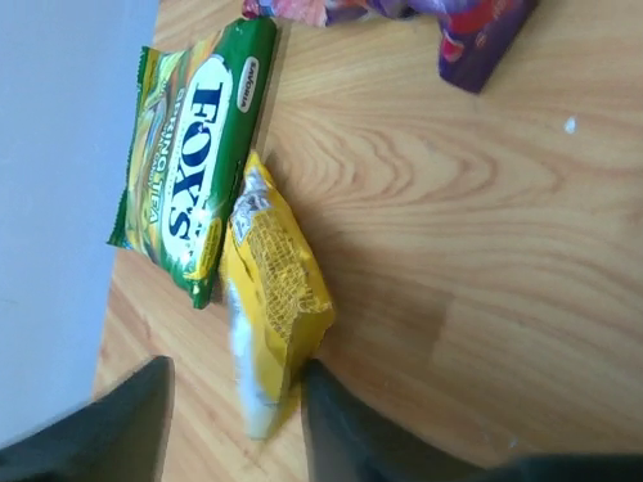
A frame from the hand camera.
Query: After turning the picture upside down, would the yellow bar wrapper end up nearer the top edge than the green packet at (190, 154)?
Result: Yes.
Query: When painting this scene from back to front, would the green packet at (190, 154) be painted before the yellow bar wrapper?
Result: Yes.
Query: If the camera moved only as far as the green packet at (190, 154) is away, would it still fall short of the yellow bar wrapper?
Result: No.
Query: Would the green packet at (190, 154) be in the half of this photo touching the neighbouring image if the neighbour went on the left?
Result: Yes.
Query: Which way should the camera turn, left or right, for the green packet at (190, 154) to still be visible after whatever is at the centre of the current view has left the frame?
Result: Left.
